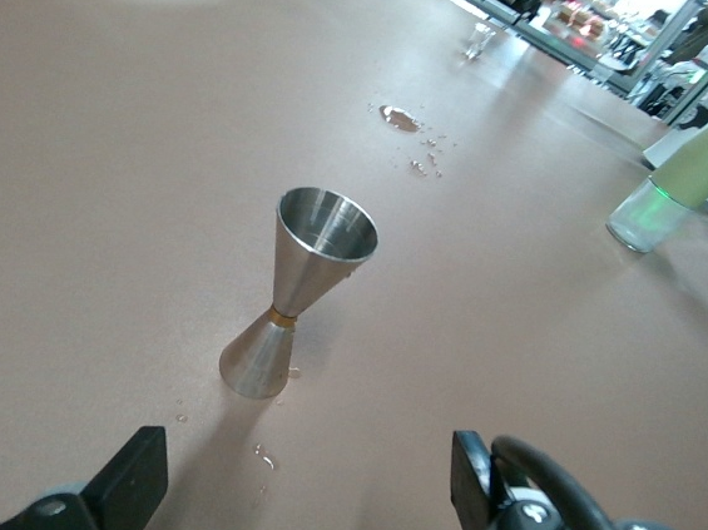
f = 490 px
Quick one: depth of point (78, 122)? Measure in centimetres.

Seen from the camera, point (78, 122) lies at a depth of 37.4 centimetres.

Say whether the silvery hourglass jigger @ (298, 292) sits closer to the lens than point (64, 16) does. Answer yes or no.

yes

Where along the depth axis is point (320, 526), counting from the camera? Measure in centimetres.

From the lens, point (320, 526) is about 23.7 centimetres away.

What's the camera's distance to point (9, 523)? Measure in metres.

Along the camera's viewing axis, point (9, 523) is 0.103 metres out.

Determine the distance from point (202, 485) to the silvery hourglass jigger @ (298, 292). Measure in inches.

From point (202, 485) to the silvery hourglass jigger @ (298, 292) it is 4.1 inches.

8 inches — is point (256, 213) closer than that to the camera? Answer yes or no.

no

